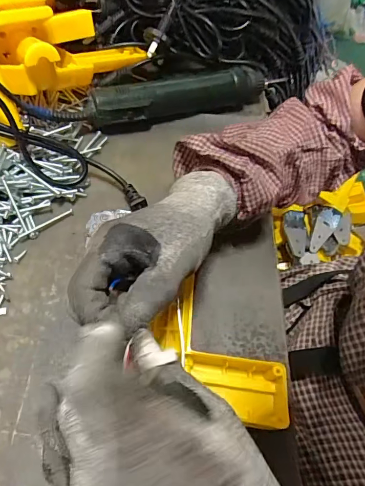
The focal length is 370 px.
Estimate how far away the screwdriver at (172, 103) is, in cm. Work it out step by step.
Edges: (84, 111), (284, 81)
Real size parallel to the image plane ≈ 23.9 cm
Size in pixels = √((284 − 84)² + (111 − 81)²) = 202 px
Depth = focal length × real size ÷ size in pixels = 370 × 23.9 ÷ 202 = 43.8 cm
